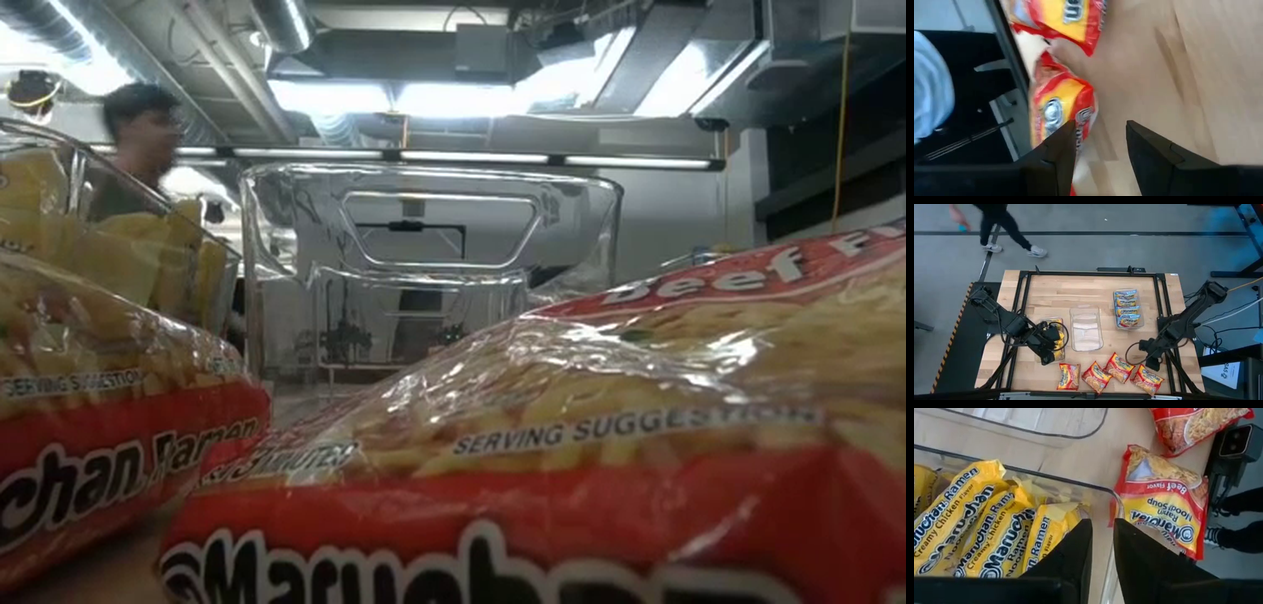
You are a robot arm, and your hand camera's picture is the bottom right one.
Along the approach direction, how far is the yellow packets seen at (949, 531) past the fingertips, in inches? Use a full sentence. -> The along-axis distance from the fingertips to the yellow packets seen at (949, 531) works out to 3.1 in.
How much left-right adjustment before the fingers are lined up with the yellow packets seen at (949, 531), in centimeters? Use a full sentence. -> The left/right gap between the gripper fingers and the yellow packets seen at (949, 531) measures 11.8 cm to the left.
